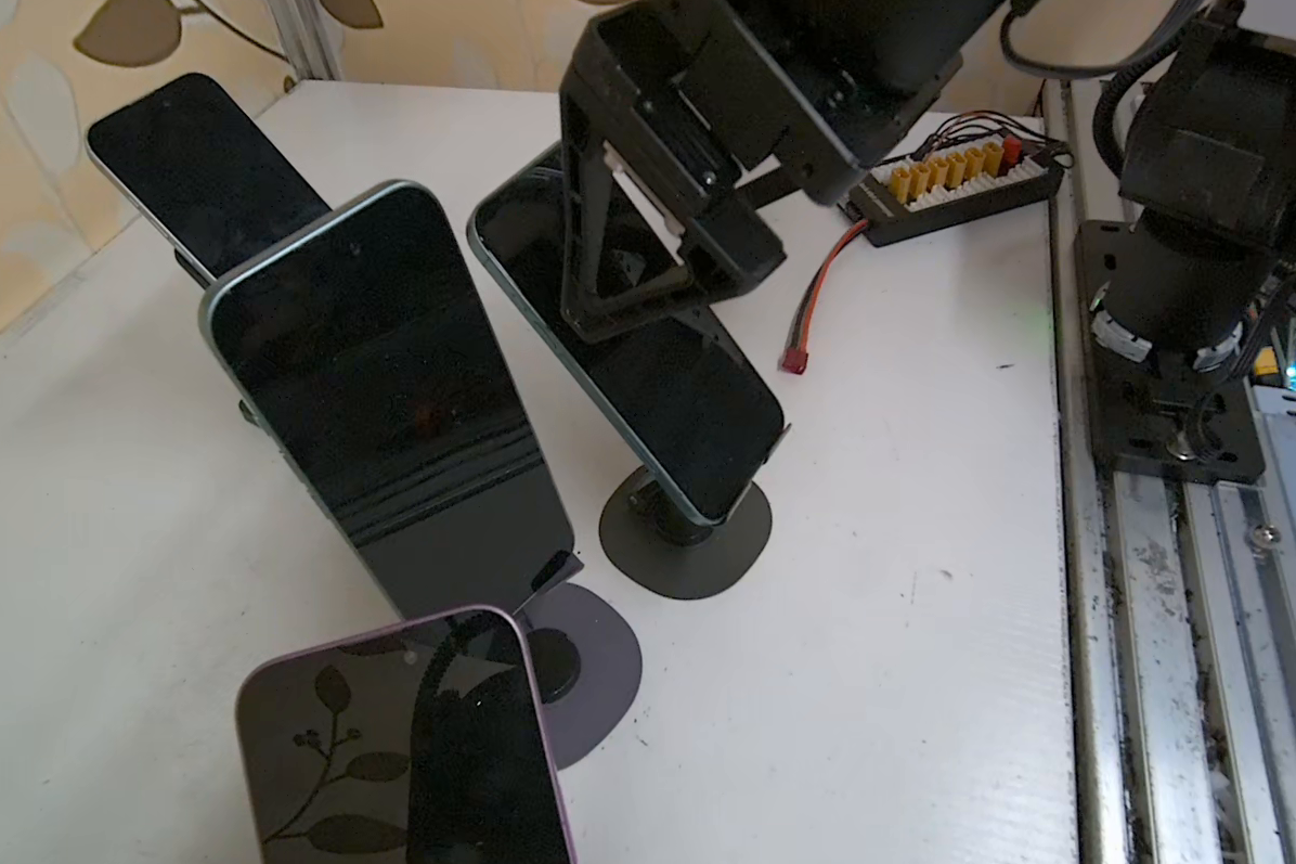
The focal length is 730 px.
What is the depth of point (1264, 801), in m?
0.261
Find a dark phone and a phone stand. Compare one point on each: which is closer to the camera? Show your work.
Dark phone: pixel (352, 334), depth ≈ 19.9 cm
Phone stand: pixel (676, 555), depth ≈ 34.8 cm
Comparison: 19.9 < 34.8
Closer: dark phone
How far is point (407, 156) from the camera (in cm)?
62.3
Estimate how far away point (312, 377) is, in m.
0.196
